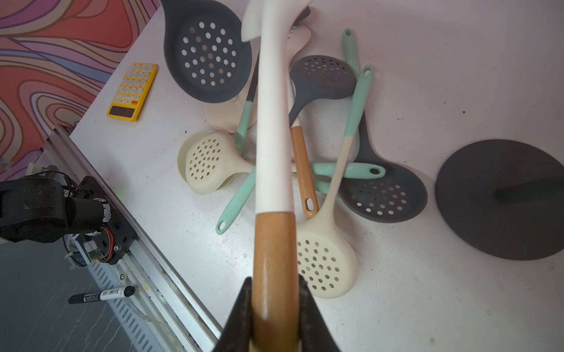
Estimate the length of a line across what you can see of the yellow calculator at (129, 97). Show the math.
Real span ≈ 13.9 cm
Edges: (120, 119), (144, 63)
Span in the image = √((144 - 120)² + (119 - 63)²) = 61 px
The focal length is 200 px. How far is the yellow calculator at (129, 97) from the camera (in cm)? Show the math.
Depth = focal length × real span / span in the image = 200 × 13.9 / 61 = 45.6 cm
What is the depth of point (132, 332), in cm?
35.2
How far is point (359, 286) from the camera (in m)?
0.274
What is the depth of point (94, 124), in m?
0.486
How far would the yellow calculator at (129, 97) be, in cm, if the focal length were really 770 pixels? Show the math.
Depth = focal length × real span / span in the image = 770 × 13.9 / 61 = 175.5 cm
